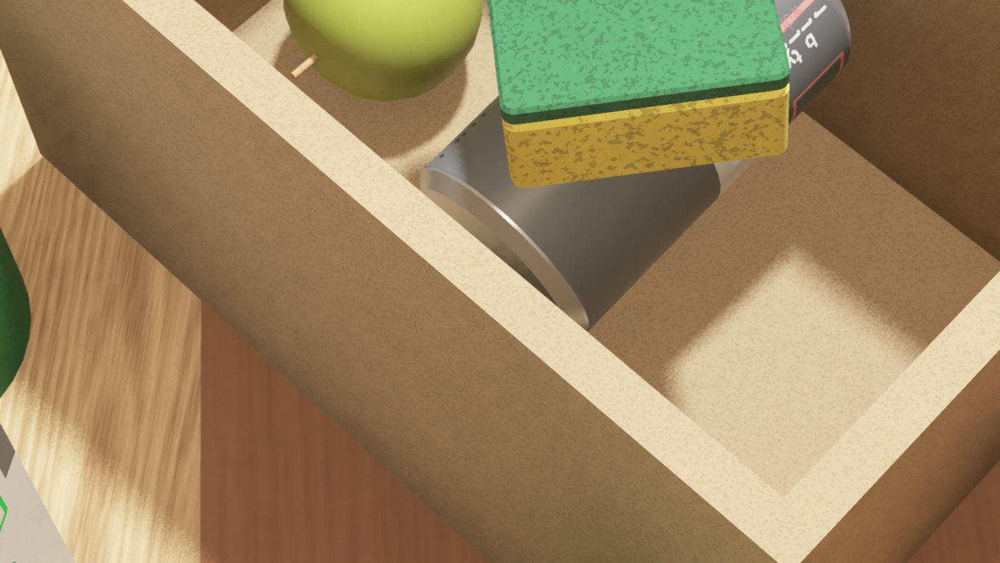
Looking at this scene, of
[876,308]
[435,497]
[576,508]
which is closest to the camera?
[576,508]

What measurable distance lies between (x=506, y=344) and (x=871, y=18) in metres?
0.21

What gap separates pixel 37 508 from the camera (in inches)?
22.41

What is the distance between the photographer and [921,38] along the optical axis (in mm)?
620

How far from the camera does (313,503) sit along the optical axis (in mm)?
637

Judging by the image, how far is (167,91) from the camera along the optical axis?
541mm

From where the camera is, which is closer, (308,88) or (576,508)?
(576,508)

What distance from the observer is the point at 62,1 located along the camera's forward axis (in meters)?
0.56

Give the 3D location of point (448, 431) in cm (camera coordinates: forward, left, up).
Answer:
(56.6, 1.4, -4.1)

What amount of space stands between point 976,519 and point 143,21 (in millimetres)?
297

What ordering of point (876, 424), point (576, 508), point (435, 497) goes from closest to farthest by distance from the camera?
point (876, 424)
point (576, 508)
point (435, 497)

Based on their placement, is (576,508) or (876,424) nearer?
(876,424)

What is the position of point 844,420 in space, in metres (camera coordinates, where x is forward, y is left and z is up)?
(0.646, -0.108, -0.043)

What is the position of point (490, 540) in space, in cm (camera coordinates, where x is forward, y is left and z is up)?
(61.0, 0.3, -7.6)

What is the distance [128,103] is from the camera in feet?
1.89

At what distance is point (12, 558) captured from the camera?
21.87 inches

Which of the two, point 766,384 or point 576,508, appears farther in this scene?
point 766,384

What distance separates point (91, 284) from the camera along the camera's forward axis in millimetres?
675

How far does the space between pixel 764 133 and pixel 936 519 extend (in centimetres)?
14.9

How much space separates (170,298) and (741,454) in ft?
0.62

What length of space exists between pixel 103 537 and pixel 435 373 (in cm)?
15.3

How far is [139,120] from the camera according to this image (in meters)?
0.58

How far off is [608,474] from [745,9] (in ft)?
0.41
